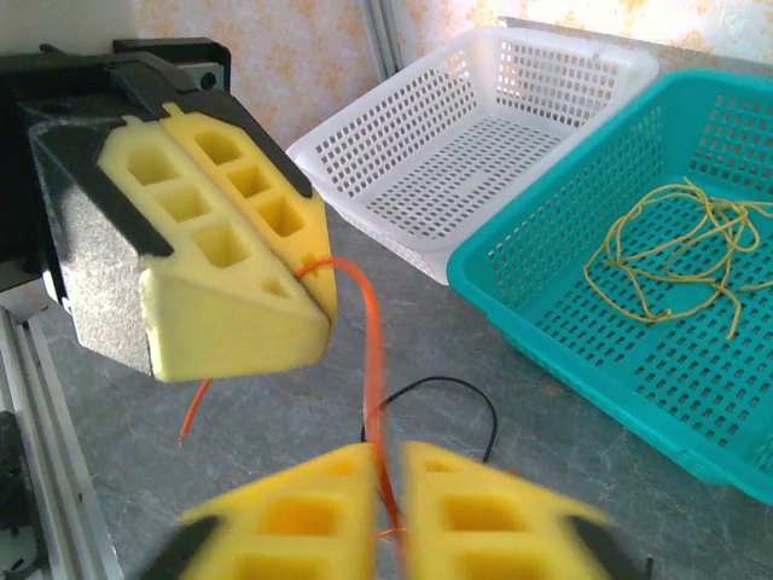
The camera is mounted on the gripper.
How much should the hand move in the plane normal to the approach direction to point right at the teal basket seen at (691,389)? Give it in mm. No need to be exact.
233 to the right and 160 down
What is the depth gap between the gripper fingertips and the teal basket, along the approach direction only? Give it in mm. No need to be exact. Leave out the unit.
224
